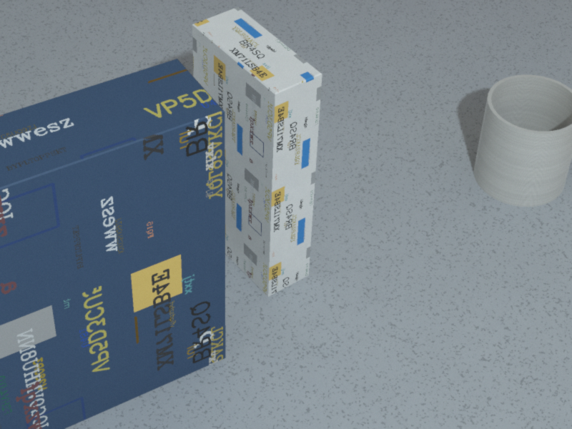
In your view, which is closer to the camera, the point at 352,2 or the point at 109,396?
the point at 109,396

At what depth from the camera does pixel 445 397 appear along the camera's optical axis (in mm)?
821

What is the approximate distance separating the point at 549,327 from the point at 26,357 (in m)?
0.38

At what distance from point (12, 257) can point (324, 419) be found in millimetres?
253

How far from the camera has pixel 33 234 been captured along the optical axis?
2.186ft

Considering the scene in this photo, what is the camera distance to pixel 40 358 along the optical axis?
0.73m

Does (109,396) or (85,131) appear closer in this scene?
(85,131)

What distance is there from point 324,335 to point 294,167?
13.0 centimetres

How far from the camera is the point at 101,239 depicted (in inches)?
27.49

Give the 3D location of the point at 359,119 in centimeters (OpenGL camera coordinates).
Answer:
(6.4, 8.4, -104.1)

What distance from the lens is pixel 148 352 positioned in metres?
0.79

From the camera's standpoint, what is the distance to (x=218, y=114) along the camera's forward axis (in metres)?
0.69

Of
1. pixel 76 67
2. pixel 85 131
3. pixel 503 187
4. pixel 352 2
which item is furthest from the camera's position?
pixel 352 2

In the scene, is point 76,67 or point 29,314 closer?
point 29,314

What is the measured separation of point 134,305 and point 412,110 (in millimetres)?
396

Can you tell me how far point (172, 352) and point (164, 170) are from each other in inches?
6.43

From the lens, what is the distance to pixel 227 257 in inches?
35.95

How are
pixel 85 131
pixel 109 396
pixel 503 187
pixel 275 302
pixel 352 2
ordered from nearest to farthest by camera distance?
1. pixel 85 131
2. pixel 109 396
3. pixel 275 302
4. pixel 503 187
5. pixel 352 2

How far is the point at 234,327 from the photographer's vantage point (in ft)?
2.83

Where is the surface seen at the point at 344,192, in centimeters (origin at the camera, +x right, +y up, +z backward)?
(4.8, 1.8, -97.1)

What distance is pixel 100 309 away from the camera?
0.74m

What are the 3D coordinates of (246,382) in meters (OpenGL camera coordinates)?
(-0.028, -0.116, -0.825)

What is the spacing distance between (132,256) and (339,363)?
0.636ft
